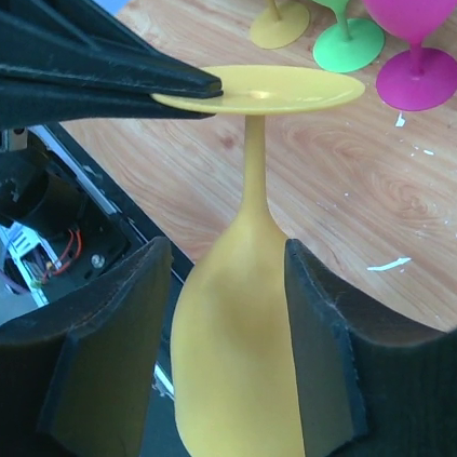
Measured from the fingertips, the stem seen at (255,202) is 2.3 centimetres away.
